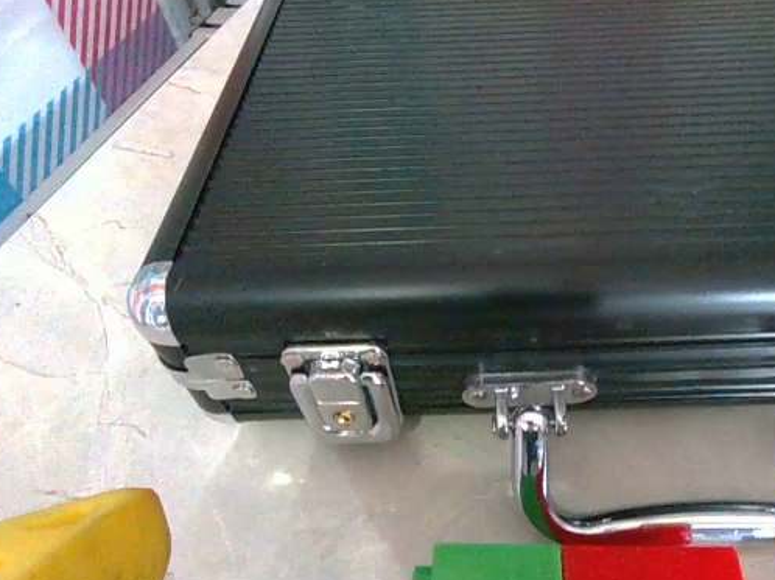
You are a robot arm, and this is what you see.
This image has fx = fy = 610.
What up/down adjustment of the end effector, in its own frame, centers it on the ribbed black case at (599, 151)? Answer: Up by 3.3 cm.
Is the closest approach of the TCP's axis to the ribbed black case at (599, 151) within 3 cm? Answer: No.
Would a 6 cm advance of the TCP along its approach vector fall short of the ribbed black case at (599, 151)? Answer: Yes.
